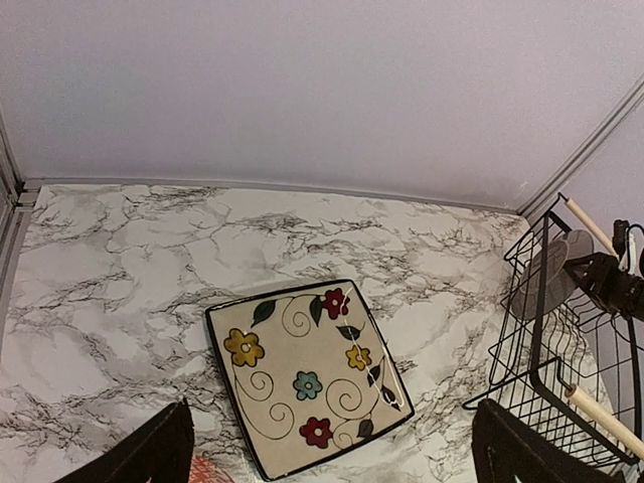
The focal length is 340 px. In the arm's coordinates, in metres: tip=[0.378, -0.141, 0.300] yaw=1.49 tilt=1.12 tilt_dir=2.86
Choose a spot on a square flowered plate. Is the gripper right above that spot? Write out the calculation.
Square flowered plate: at (316, 389)
Spot straight below the gripper: (233, 454)
Offset right in the image: about 0.091 m
Offset up in the image: about 0.084 m
Image right, in the arm's axes = (cos(yaw), sin(yaw)) = (cos(1.49), sin(1.49)) = (0.081, 0.997)
Image up, in the arm's axes = (-sin(yaw), cos(yaw)) = (-0.997, 0.081)
Move = offset right * image right + offset up * image up = 0.091 * (0.081, 0.997) + 0.084 * (-0.997, 0.081) = (-0.076, 0.098) m
New position = tip + move = (0.378, -0.141) + (-0.076, 0.098) = (0.302, -0.043) m
Distance to move = sqrt((-0.076)^2 + 0.098^2) = 0.124 m
Lined up (within 0.02 m)? 0.124 >= 0.02, so no
